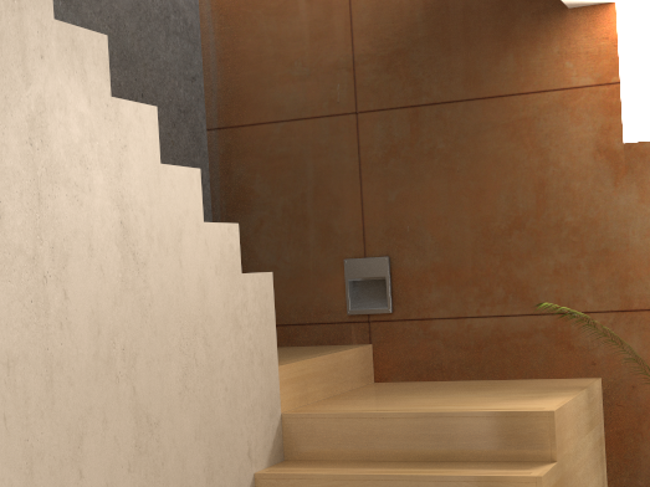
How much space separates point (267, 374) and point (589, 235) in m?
1.57

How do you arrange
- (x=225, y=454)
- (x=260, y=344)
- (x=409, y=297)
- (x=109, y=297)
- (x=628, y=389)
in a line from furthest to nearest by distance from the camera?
(x=409, y=297)
(x=628, y=389)
(x=260, y=344)
(x=225, y=454)
(x=109, y=297)

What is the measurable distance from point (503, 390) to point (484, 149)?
111 centimetres

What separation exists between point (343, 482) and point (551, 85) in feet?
6.64

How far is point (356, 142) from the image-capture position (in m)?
5.14

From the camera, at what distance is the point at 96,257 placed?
3168 mm

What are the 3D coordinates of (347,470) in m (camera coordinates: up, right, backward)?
(-0.81, 0.08, -3.89)

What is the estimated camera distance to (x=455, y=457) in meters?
3.91

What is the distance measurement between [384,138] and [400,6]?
1.97 feet

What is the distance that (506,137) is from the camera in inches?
191

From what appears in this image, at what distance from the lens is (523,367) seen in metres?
4.82

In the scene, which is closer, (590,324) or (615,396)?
(590,324)

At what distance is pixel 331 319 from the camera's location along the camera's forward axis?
519 centimetres

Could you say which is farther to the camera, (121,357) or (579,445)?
(579,445)

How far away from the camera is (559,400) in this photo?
4026 mm

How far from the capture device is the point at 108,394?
10.4 feet

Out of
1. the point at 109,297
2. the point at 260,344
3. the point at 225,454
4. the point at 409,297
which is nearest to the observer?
the point at 109,297

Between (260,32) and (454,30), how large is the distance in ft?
3.17

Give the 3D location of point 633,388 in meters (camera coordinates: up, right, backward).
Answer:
(-0.62, 1.32, -4.63)

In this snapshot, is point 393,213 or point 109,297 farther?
point 393,213

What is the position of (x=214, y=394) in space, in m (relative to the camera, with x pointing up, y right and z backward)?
(-0.51, -0.37, -3.73)

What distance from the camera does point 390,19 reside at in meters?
5.07

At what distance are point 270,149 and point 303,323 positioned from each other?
849mm
